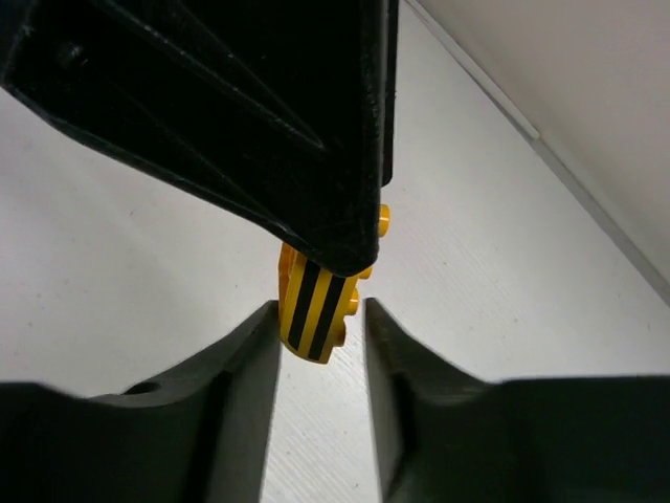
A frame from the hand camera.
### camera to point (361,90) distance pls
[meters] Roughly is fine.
0.07m

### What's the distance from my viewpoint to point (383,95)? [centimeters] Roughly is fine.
7cm

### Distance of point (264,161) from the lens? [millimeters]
85mm

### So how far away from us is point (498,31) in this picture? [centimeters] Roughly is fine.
42cm

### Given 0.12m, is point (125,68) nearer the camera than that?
yes

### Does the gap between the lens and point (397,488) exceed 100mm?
no

